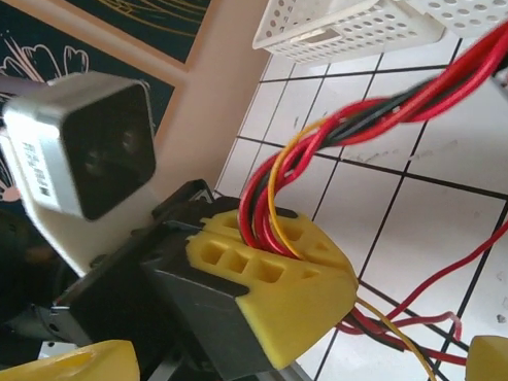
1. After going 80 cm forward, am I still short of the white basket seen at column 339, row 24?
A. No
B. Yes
A
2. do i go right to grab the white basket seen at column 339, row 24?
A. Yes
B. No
A
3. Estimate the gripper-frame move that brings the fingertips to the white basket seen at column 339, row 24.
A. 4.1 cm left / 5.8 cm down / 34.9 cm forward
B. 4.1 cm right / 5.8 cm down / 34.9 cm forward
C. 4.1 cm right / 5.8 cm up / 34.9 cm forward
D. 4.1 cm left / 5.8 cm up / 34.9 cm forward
C
